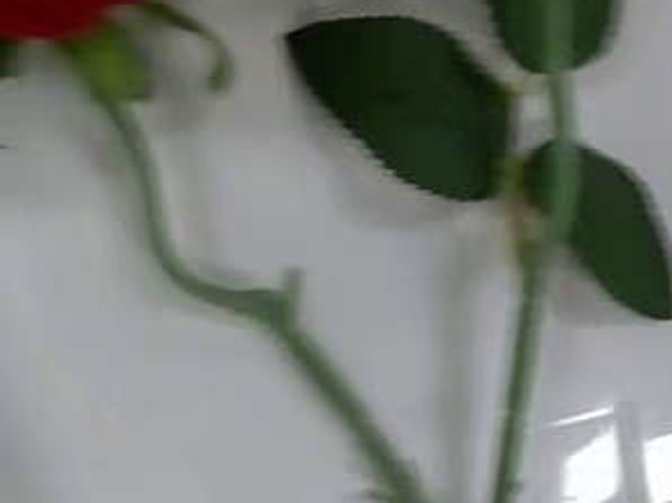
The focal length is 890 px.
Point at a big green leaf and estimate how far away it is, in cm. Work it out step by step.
Position in the image: (420, 104)
Edge pixels: (338, 21), (497, 180)
Span in pixels = √((497 - 338)² + (180 - 21)²) = 225 px
Physical span ≈ 5.1 cm
Depth = focal length × physical span / span in pixels = 890 × 5.1 / 225 = 20.2 cm
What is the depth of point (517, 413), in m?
0.22
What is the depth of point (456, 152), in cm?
20.3
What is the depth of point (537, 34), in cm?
19.6
